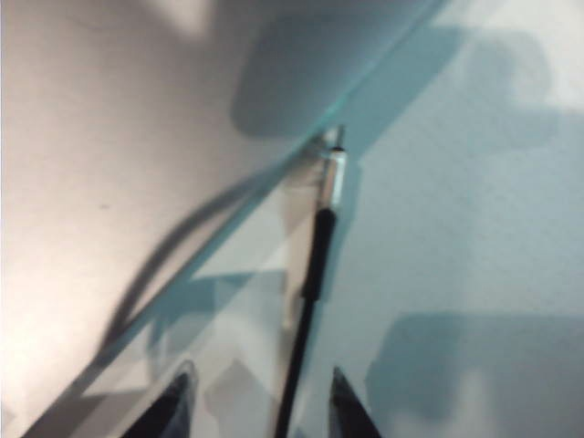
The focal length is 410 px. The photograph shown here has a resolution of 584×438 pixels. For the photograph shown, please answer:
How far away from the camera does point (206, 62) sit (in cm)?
10.1

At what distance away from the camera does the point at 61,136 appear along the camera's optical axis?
96 mm

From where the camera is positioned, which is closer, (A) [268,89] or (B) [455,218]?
(A) [268,89]

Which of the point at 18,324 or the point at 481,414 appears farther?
the point at 481,414

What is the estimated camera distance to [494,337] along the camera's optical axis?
0.13m

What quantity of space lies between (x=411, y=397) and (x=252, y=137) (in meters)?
0.09

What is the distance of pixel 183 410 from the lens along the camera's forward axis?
87mm

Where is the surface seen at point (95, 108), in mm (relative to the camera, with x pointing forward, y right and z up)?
(97, -48, 26)

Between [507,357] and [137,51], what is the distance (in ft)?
0.46

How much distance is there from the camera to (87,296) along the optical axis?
3.81 inches

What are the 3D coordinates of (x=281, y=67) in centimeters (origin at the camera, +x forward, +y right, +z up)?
(10.5, -0.5, 3.9)

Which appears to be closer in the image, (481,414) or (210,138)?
(210,138)

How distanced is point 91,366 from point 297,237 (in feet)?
0.20

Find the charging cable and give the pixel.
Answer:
(306,302)

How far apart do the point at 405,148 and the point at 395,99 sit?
0.01 metres

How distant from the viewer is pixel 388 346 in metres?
0.13

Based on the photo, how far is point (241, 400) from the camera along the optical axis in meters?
0.12

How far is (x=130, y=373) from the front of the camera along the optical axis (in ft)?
0.37
